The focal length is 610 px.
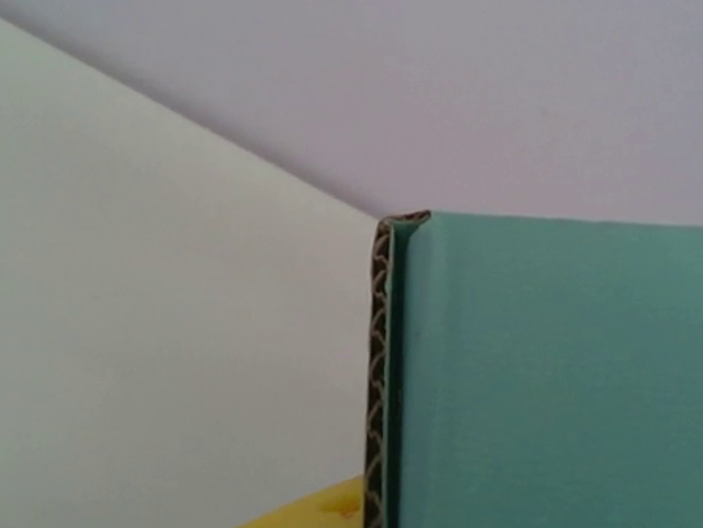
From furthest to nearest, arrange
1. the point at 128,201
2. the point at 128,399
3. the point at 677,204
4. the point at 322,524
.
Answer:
the point at 677,204 > the point at 128,201 > the point at 128,399 > the point at 322,524

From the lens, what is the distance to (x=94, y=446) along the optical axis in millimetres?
313

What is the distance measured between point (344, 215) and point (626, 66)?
0.26 metres

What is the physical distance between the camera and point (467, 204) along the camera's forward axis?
21.55 inches

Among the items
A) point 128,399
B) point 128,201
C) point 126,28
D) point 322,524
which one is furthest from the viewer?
point 126,28

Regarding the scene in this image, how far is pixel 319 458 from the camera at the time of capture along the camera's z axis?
1.250 feet

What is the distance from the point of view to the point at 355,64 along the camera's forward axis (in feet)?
1.51

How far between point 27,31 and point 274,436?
346mm

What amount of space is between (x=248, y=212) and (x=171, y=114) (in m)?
0.10

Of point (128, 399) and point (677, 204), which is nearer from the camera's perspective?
point (128, 399)

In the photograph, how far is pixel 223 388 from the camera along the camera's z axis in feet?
1.22

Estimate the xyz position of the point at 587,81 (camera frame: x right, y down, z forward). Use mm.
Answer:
(179, -138, 453)

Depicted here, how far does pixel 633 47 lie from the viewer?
0.43 metres

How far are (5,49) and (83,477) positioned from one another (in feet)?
0.99

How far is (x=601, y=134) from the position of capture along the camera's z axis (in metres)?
0.48

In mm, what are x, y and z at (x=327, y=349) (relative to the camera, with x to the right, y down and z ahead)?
(-17, 61, 438)

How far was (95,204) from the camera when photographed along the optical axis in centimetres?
40.0

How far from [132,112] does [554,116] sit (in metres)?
0.32

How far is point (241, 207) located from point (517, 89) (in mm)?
229

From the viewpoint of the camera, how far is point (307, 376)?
1.359 ft

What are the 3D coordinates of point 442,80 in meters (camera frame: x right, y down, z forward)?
(0.070, -0.139, 0.462)

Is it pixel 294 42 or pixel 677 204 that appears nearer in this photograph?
pixel 294 42
